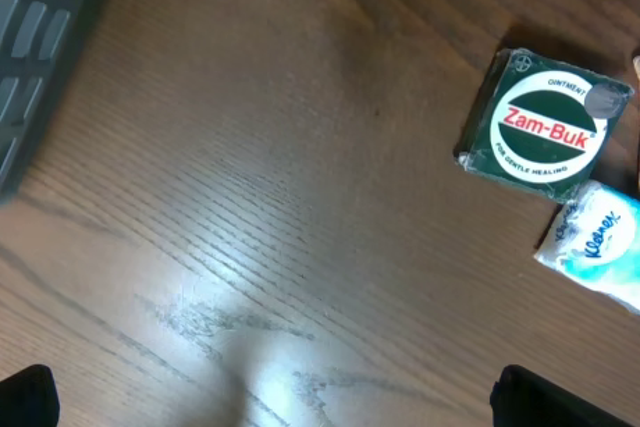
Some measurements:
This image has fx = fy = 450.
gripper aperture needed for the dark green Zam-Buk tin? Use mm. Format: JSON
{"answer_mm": 65}
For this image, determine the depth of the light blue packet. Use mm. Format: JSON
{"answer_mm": 233}
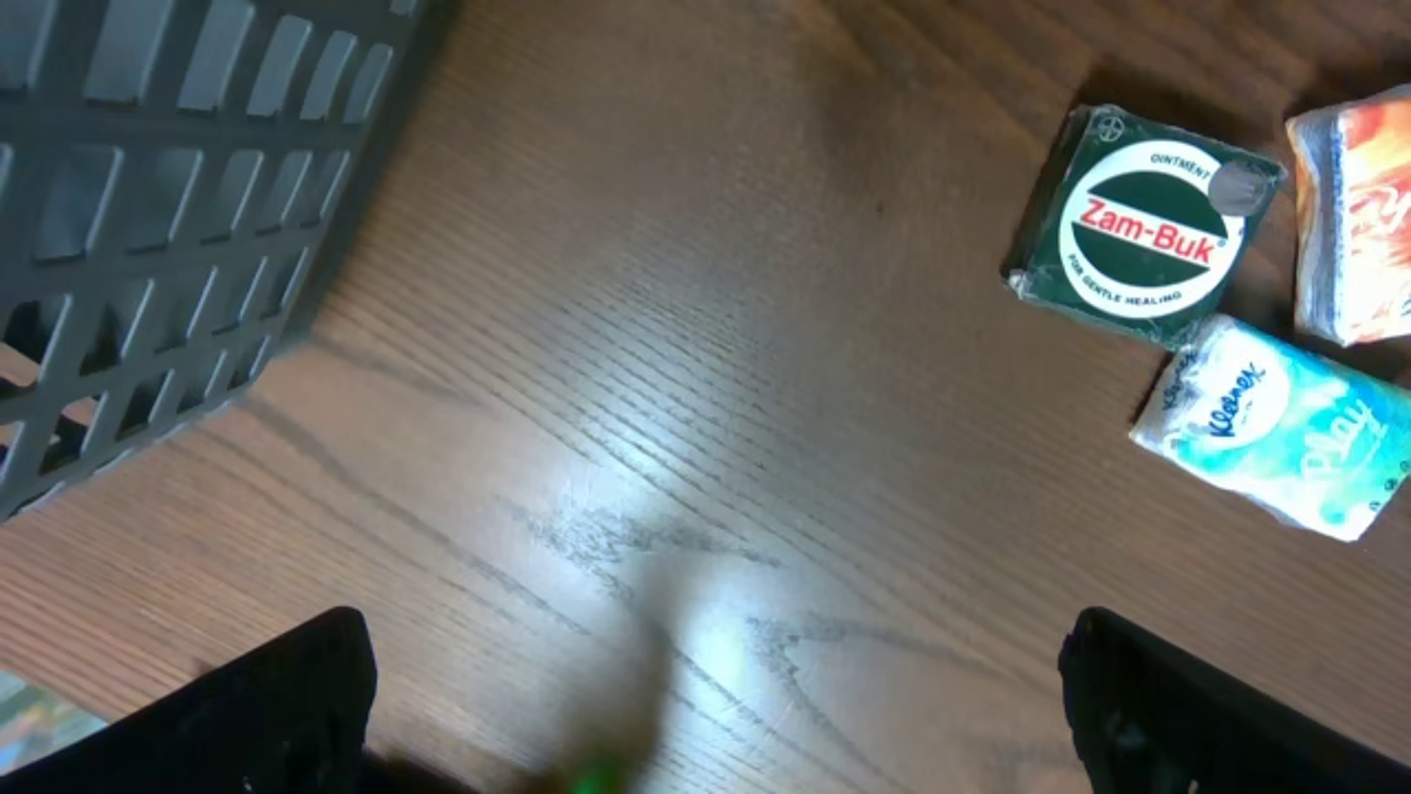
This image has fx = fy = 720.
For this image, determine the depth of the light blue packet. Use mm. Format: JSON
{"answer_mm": 233}
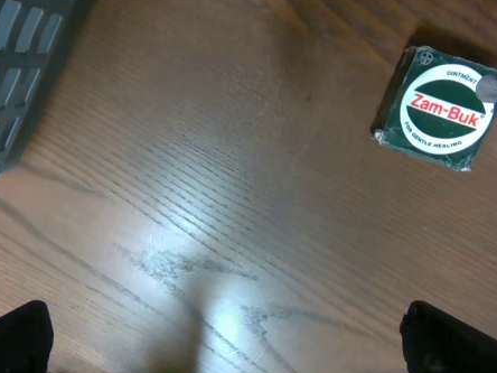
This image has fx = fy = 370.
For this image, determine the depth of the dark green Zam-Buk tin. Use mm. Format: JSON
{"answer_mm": 230}
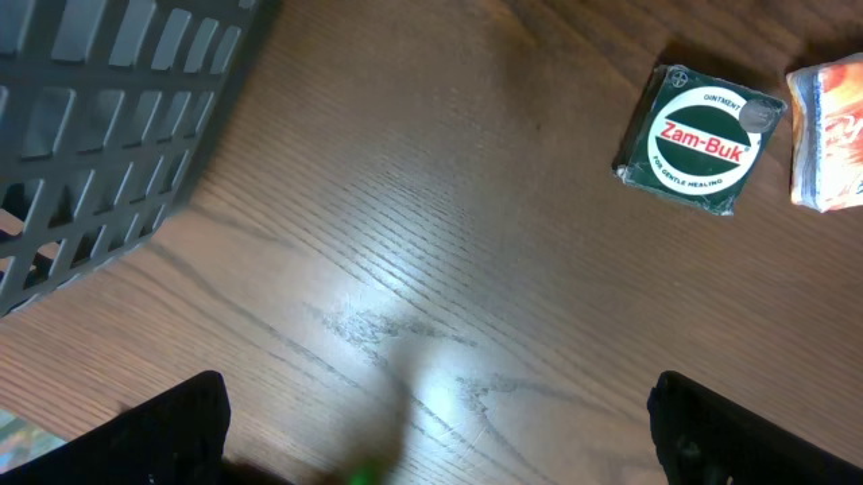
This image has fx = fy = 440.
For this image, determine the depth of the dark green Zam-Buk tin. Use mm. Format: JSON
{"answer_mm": 226}
